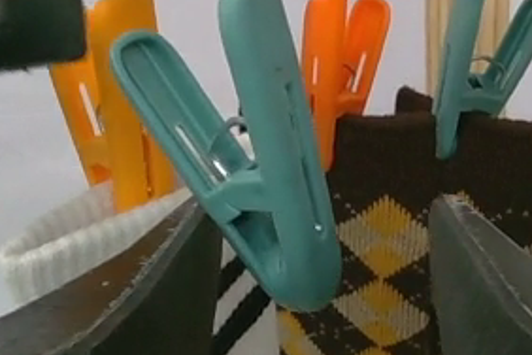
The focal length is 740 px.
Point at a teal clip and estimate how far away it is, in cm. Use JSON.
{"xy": [268, 202], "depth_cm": 13.1}
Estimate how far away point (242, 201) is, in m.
0.132
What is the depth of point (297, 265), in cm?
13.4
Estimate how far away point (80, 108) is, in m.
0.171
